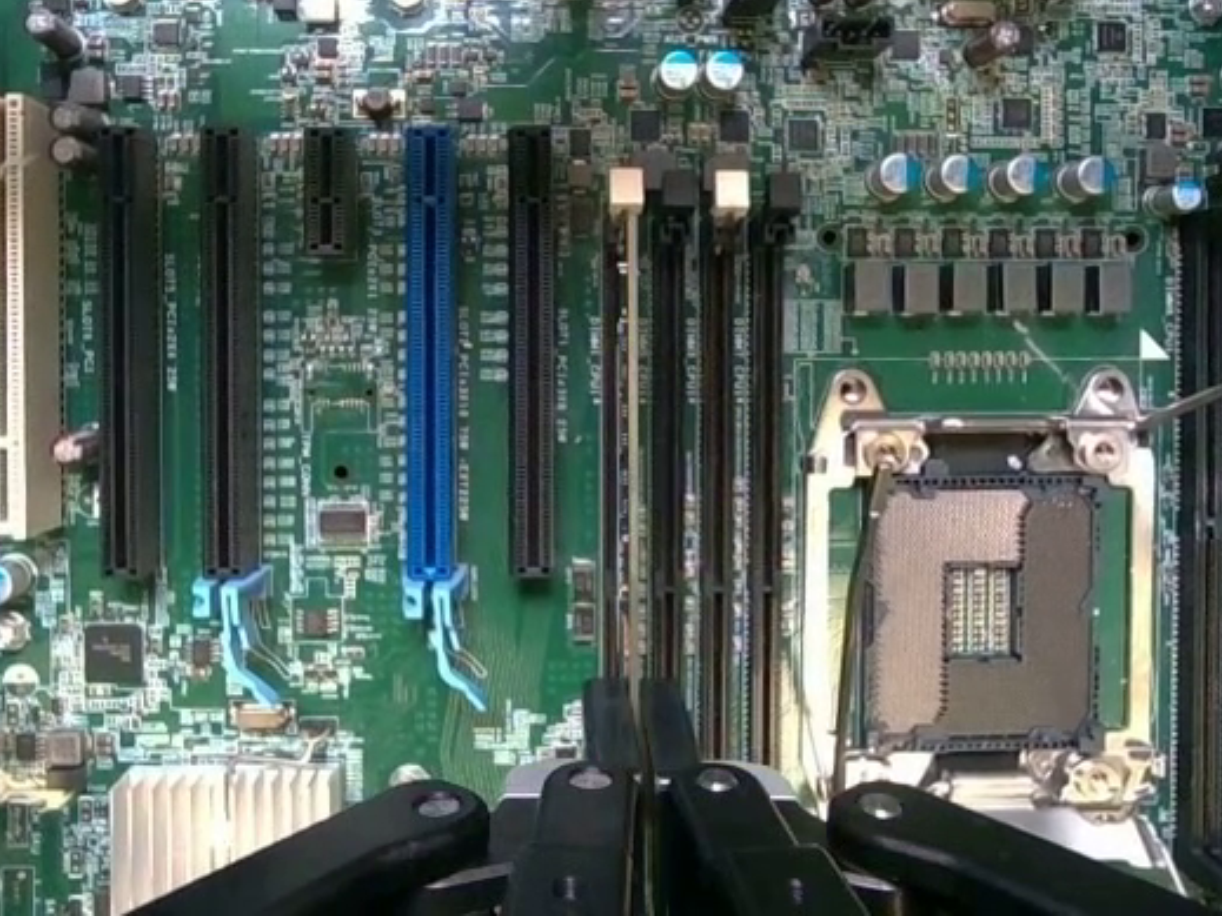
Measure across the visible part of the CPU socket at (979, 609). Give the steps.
Actual span ≈ 5.7 cm
Endpoints: (979, 479), (979, 747)
Span in pixels = 747 − 479 = 268 px
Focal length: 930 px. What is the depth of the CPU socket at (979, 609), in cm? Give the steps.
Distance = focal length × actual span / span in pixels = 930 × 5.7 / 268 = 19.8 cm
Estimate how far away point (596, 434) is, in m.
0.194
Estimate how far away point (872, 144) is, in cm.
19.6
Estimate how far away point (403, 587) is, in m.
0.183
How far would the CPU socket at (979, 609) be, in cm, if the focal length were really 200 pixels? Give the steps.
Distance = focal length × actual span / span in pixels = 200 × 5.7 / 268 = 4.3 cm
